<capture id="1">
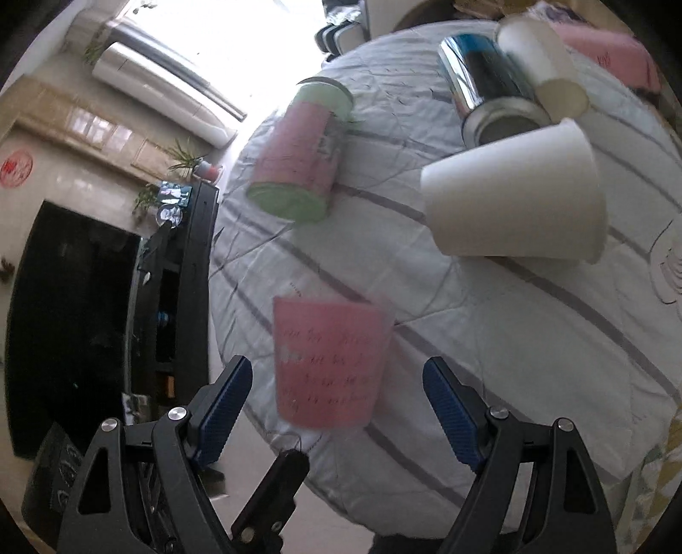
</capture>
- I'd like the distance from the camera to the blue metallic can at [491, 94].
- 9.7 cm
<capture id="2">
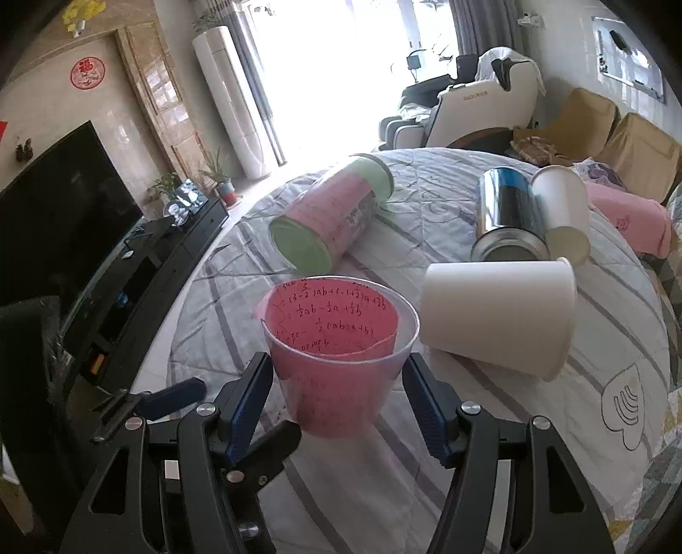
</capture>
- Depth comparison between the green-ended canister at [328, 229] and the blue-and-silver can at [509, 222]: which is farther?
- the green-ended canister
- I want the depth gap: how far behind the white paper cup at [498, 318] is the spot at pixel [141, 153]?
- 125.0 cm
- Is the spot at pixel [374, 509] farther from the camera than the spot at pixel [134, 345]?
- no
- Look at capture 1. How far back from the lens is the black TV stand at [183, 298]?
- 135.3 cm
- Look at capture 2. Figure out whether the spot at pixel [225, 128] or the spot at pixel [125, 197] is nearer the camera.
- the spot at pixel [125, 197]
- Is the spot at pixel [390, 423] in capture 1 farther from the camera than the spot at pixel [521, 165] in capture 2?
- no
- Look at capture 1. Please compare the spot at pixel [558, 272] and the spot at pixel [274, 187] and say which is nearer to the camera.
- the spot at pixel [558, 272]
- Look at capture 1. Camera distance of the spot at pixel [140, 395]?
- 104.7 cm
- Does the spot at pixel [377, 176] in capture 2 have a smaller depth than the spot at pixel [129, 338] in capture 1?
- yes
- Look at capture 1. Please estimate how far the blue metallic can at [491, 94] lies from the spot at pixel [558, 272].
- 10.9 cm
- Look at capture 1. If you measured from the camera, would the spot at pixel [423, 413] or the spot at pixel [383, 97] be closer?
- the spot at pixel [423, 413]
